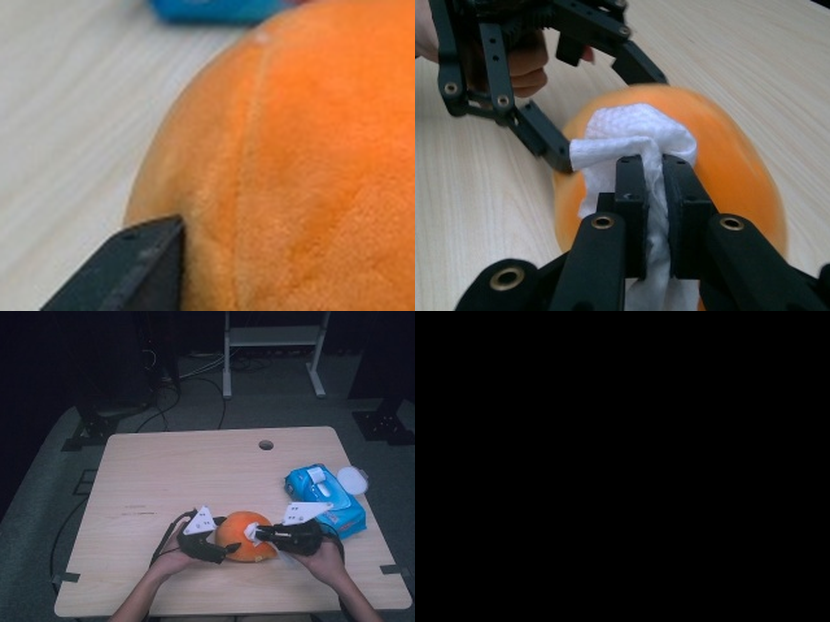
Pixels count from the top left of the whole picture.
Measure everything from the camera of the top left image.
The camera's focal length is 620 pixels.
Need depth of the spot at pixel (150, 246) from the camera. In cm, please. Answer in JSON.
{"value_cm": 8.3}
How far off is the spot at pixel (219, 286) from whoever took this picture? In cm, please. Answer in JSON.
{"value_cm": 8.4}
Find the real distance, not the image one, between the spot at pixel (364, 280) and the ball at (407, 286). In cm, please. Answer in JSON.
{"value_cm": 0.6}
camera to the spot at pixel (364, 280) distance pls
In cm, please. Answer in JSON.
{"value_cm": 7.7}
